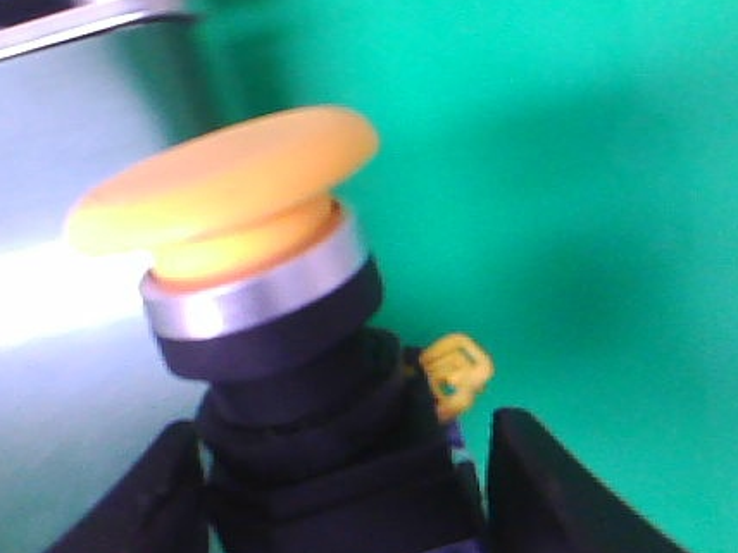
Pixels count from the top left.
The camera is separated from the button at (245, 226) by 9.5 cm.
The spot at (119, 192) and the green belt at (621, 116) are 18.0 cm apart.
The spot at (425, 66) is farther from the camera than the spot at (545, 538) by 15.8 cm.
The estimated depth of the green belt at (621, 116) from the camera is 24.4 cm.
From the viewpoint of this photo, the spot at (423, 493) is 9.6 cm away.
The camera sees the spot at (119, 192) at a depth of 9.9 cm.
